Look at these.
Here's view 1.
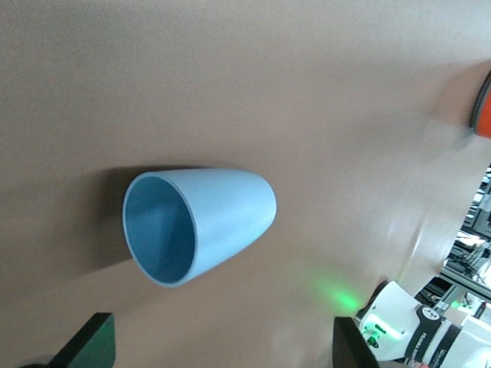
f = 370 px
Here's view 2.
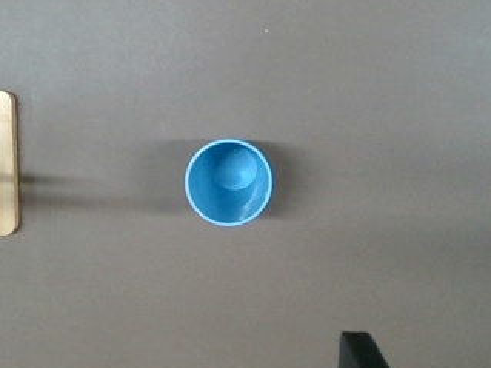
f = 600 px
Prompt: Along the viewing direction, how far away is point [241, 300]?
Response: 26.2 inches

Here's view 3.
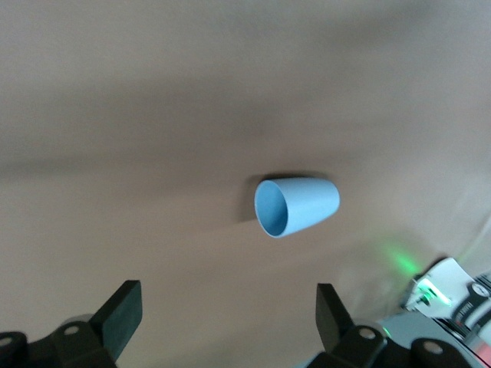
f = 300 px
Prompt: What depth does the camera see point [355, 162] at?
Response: 19.1 inches

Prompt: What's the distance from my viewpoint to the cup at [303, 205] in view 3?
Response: 15.1 inches

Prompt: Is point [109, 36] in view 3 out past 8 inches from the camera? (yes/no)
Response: yes

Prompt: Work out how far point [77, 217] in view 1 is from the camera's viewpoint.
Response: 9.7 inches

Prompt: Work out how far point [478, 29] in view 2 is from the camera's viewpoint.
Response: 24.2 inches

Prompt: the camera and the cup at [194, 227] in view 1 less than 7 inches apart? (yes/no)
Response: no

